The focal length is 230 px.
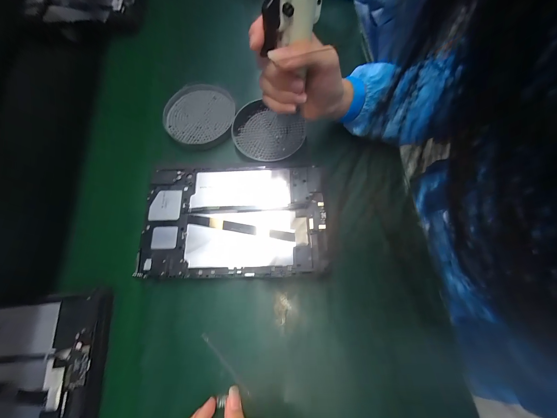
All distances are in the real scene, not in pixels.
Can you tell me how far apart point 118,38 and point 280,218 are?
0.512m

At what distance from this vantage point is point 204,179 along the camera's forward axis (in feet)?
1.077

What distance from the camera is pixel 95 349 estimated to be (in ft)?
0.907

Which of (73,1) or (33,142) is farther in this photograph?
(73,1)

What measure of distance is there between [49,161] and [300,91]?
55.8 cm

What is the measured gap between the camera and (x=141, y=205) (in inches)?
14.70

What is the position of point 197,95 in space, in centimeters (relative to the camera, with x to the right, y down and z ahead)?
(-13.6, -19.0, 39.2)

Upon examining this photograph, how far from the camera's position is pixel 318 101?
26.5 cm

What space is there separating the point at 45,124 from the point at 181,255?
1.488ft

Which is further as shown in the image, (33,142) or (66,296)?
(33,142)

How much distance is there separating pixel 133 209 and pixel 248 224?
0.201m

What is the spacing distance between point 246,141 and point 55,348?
349mm

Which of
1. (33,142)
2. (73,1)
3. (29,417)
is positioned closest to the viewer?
(29,417)

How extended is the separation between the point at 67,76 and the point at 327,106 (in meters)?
0.571

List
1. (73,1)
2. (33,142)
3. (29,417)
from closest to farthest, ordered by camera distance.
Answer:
(29,417) < (33,142) < (73,1)

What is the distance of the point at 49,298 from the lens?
294 millimetres

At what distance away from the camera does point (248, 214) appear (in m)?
0.313

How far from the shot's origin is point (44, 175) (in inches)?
19.32

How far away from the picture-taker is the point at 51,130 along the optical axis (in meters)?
0.480

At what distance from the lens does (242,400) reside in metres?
0.264

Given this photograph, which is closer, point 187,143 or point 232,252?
point 232,252

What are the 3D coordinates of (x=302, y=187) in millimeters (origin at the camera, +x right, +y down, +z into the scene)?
(33, -29, 318)

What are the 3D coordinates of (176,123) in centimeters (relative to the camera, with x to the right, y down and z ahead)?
(-16.7, -14.1, 38.4)
